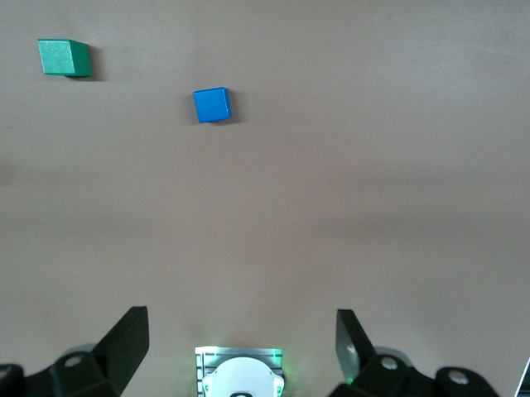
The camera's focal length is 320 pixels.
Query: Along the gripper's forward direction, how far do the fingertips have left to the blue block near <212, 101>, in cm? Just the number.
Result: 36.7
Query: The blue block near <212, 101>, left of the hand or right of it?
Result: left
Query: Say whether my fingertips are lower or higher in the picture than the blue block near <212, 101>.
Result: lower
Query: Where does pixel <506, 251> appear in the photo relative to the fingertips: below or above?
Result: above
